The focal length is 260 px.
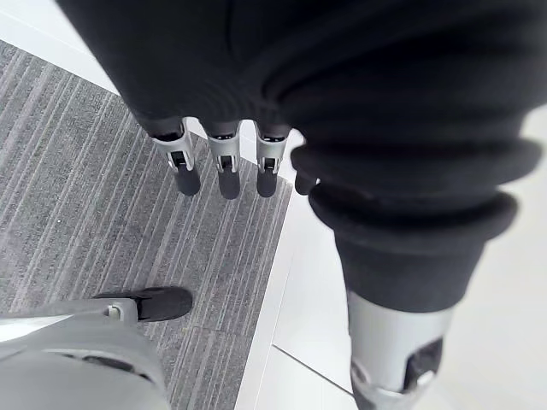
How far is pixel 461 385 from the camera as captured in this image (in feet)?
0.86

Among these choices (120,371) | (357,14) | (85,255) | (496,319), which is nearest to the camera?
(357,14)

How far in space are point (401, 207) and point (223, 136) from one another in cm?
12.3

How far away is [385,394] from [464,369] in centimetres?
28.1

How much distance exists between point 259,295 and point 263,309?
0.04m

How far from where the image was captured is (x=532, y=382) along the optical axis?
0.22 meters

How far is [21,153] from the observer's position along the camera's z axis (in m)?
0.45

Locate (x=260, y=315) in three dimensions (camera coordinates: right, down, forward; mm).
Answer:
(-52, 261, 649)

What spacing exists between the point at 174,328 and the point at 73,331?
0.43 meters

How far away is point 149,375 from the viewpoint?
15.9 centimetres

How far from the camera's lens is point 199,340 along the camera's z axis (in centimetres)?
57.4

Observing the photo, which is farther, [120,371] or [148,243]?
[148,243]

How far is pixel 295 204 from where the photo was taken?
2.277 feet

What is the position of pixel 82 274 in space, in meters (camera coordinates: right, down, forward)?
(-0.364, 0.116, 0.474)

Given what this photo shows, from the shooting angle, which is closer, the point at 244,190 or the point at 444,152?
the point at 444,152

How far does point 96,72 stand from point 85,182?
0.21 m

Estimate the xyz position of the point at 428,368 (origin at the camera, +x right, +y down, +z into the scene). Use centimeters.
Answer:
(3.6, 3.9, 6.3)

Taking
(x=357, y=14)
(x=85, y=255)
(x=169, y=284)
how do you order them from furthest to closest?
(x=169, y=284)
(x=85, y=255)
(x=357, y=14)

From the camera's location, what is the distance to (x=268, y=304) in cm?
63.9

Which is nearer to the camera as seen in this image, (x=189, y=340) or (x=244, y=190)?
(x=189, y=340)

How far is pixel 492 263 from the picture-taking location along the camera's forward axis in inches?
10.83

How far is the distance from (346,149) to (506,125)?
0.085 ft

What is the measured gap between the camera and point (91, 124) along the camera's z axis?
0.51 metres
